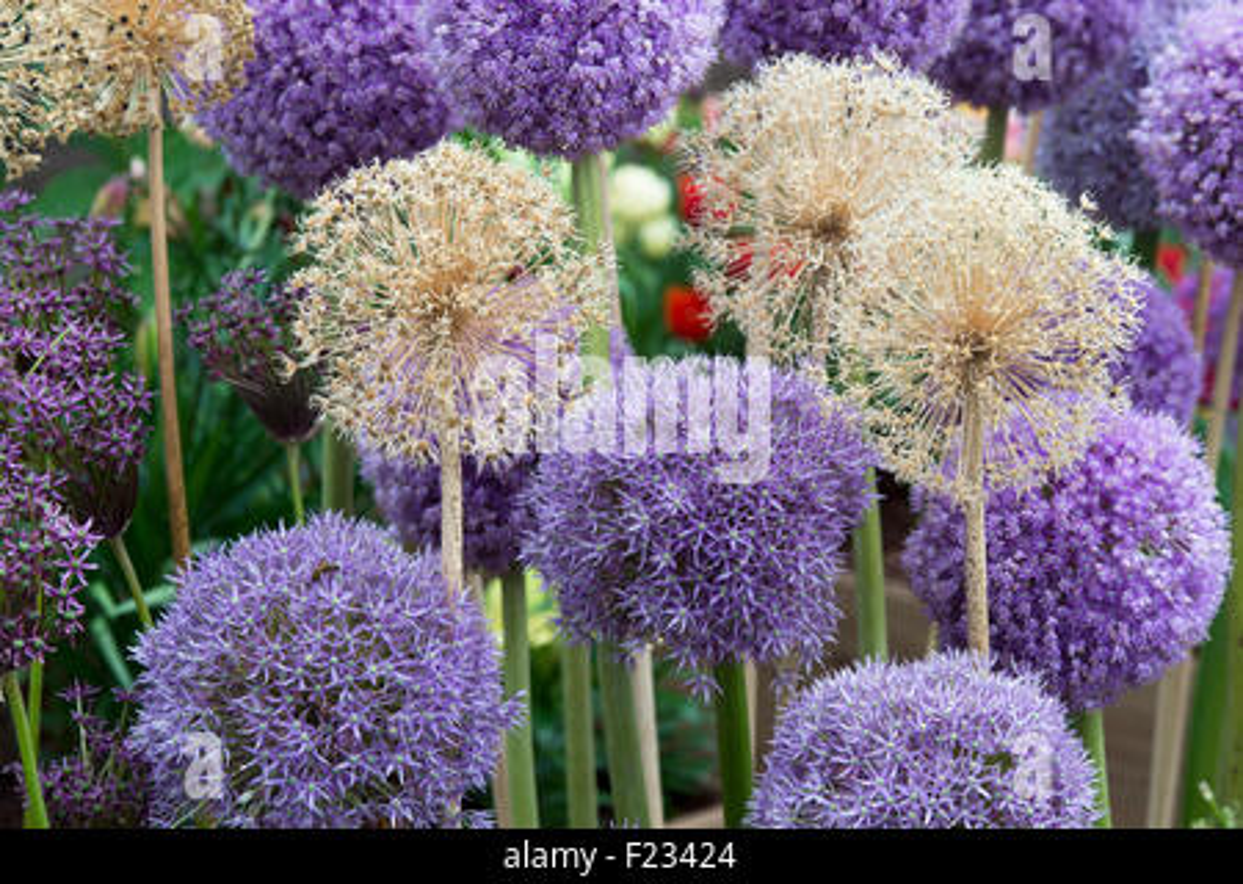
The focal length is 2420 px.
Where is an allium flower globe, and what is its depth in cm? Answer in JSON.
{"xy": [321, 686], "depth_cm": 92.2}
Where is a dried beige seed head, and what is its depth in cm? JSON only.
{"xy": [984, 327], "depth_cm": 94.7}
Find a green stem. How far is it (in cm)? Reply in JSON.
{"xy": [517, 686], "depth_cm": 115.3}
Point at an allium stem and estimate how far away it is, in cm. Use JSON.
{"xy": [169, 357], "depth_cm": 104.0}
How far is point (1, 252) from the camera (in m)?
1.041
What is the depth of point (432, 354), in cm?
95.0
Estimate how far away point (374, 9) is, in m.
1.095
